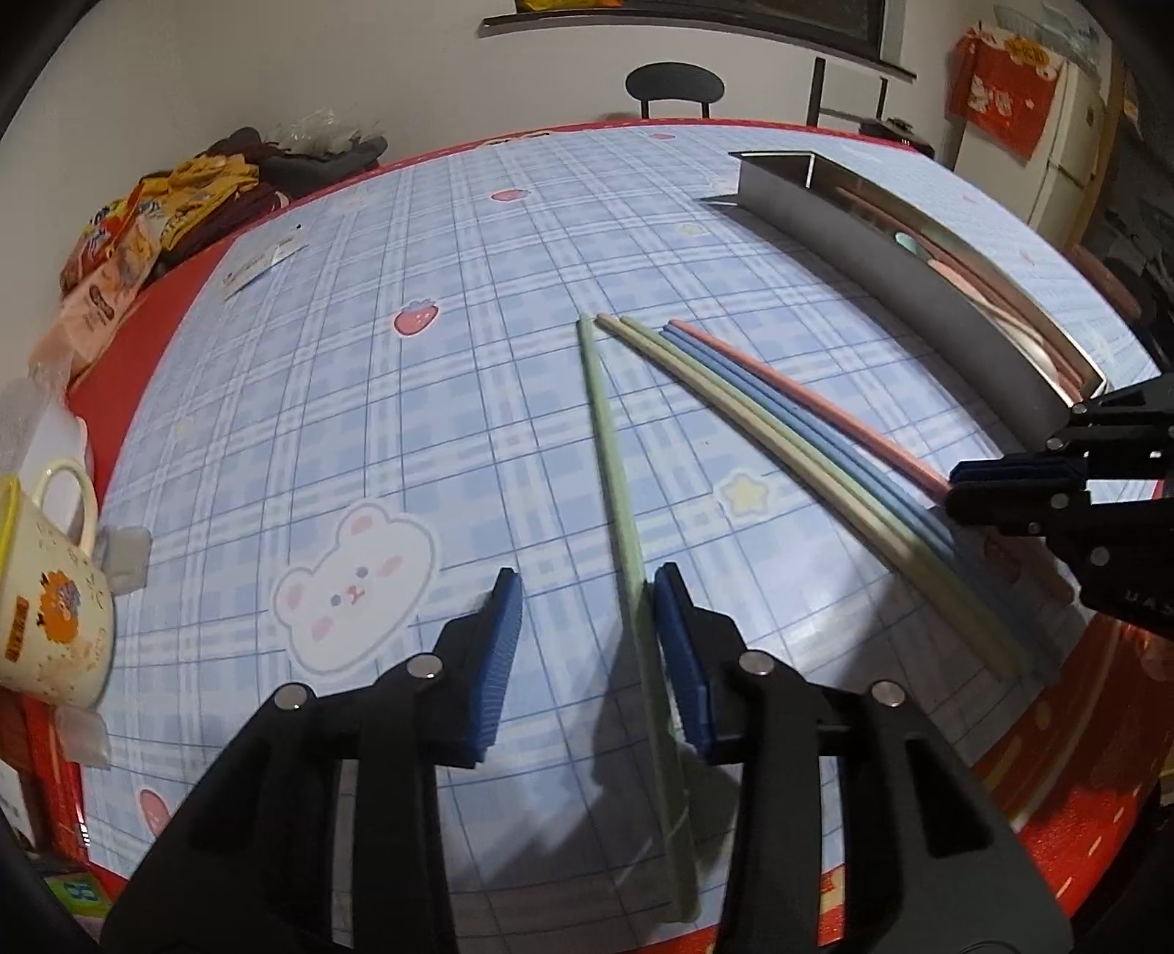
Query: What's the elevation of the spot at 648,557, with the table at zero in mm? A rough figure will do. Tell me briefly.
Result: Its height is 0 mm.
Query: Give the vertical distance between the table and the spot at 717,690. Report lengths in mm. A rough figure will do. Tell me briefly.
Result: Its height is 45 mm.
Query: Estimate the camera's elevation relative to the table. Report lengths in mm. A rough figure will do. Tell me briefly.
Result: The camera is at 128 mm.
